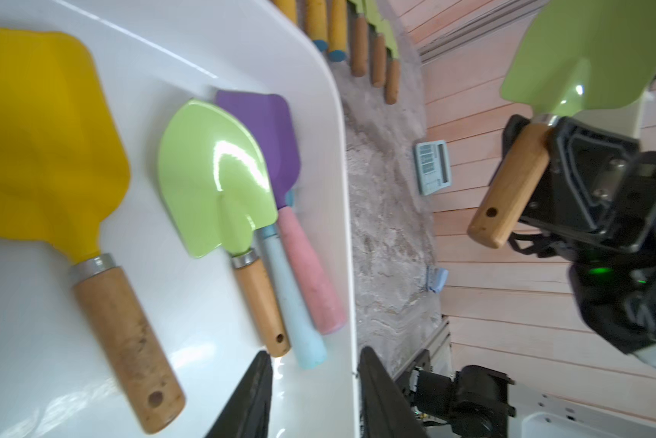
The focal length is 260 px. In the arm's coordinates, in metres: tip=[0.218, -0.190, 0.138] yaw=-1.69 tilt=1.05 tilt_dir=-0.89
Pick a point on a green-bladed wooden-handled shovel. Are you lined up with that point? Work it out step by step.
Green-bladed wooden-handled shovel: pixel (594, 44)
Where the gripper would land if lowered straight down: (178, 322)
Gap right in the image ≈ 0.131 m
Gap up in the image ≈ 0.156 m
Image right, in the arm's axes = (cos(yaw), sin(yaw)) = (cos(-1.69), sin(-1.69)) = (-0.119, -0.993)
Image up, in the arm's axes = (-sin(yaw), cos(yaw)) = (0.993, -0.119)
Move = gap right · image right + gap up · image up = 0.131 · (-0.119, -0.993) + 0.156 · (0.993, -0.119) = (0.139, -0.149) m
New position = tip + move = (0.218, -0.190) + (0.139, -0.149) = (0.357, -0.339) m
Length of the move = √(0.139² + (-0.149)²) = 0.204 m
Lined up (within 0.02 m)? 0.204 ≥ 0.02, so no
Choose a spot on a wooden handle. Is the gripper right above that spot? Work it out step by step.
Wooden handle: pixel (106, 297)
Where the gripper would land if lowered straight down: (178, 322)
Gap right in the image ≈ -0.045 m
Gap up in the image ≈ 0.019 m
Image right, in the arm's axes = (cos(yaw), sin(yaw)) = (cos(-1.69), sin(-1.69)) = (-0.119, -0.993)
Image up, in the arm's axes = (-sin(yaw), cos(yaw)) = (0.993, -0.119)
Move = gap right · image right + gap up · image up = -0.045 · (-0.119, -0.993) + 0.019 · (0.993, -0.119) = (0.024, 0.042) m
New position = tip + move = (0.218, -0.190) + (0.024, 0.042) = (0.242, -0.148) m
Length of the move = √(0.024² + 0.042²) = 0.048 m
Lined up (within 0.02 m)? 0.048 ≥ 0.02, so no
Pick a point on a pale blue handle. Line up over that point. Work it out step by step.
Pale blue handle: pixel (306, 340)
Where the gripper would land if lowered straight down: (178, 322)
Gap right in the image ≈ 0.080 m
Gap up in the image ≈ -0.020 m
Image right, in the arm's axes = (cos(yaw), sin(yaw)) = (cos(-1.69), sin(-1.69)) = (-0.119, -0.993)
Image up, in the arm's axes = (-sin(yaw), cos(yaw)) = (0.993, -0.119)
Move = gap right · image right + gap up · image up = 0.080 · (-0.119, -0.993) + (-0.020) · (0.993, -0.119) = (-0.029, -0.077) m
New position = tip + move = (0.218, -0.190) + (-0.029, -0.077) = (0.189, -0.267) m
Length of the move = √((-0.029)² + (-0.077)²) = 0.082 m
Already lined up (within 0.02 m)? 0.082 ≥ 0.02, so no
